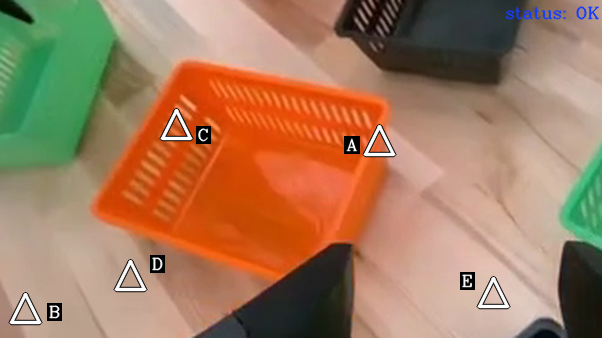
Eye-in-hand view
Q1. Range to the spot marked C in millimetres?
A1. 397 millimetres.

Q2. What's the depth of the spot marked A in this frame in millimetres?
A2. 325 millimetres, roughly.

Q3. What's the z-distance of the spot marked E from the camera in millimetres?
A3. It's about 302 millimetres away.

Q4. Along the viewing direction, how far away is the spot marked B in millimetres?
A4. About 419 millimetres.

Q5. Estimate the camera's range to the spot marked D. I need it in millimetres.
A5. Its depth is about 400 millimetres.

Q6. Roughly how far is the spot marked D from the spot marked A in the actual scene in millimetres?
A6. Estimated: 191 millimetres.

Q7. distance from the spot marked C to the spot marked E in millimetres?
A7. About 228 millimetres, straight-line.

